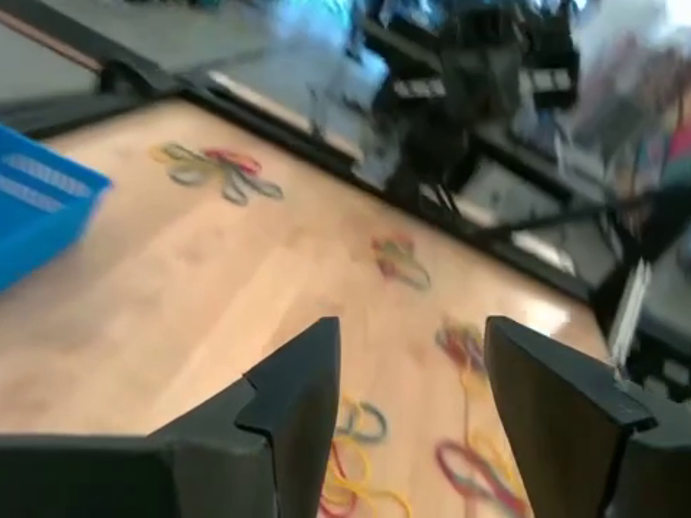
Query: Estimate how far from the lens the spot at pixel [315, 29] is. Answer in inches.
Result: roughly 187.0 in
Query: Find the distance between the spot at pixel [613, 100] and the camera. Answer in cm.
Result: roughly 345.1 cm
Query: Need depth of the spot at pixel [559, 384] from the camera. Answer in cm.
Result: roughly 7.1 cm
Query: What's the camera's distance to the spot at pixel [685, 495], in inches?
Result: roughly 1.8 in
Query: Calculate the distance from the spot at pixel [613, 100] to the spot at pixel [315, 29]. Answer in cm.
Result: roughly 290.2 cm
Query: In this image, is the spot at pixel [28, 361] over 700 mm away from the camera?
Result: no
